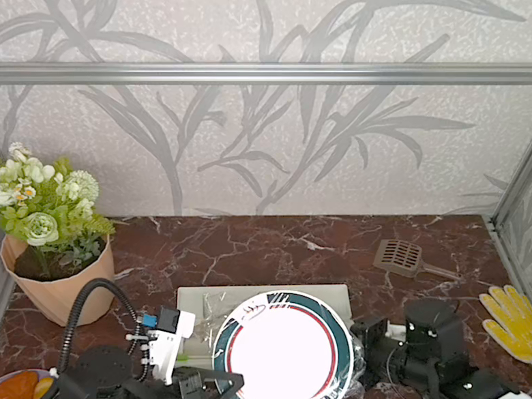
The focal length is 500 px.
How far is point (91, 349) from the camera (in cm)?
52.6
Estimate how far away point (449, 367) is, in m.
0.630
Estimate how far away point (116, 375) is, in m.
0.505
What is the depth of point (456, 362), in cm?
63.3
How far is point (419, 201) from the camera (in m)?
1.246
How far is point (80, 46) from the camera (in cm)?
94.0
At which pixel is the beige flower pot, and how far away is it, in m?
(46, 275), 0.970 m
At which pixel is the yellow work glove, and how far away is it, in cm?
(519, 331), 101.9 cm
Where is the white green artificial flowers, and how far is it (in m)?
(37, 203), 0.854 m
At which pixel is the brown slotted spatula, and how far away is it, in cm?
(399, 256), 113.2 cm
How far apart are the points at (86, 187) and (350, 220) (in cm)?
65.1
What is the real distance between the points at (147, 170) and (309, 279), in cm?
45.2
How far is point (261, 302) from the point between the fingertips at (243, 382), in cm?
10.6
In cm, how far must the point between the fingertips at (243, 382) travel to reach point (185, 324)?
11.2
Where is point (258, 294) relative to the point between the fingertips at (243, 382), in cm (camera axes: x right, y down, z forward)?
1.8, -11.4, -0.7
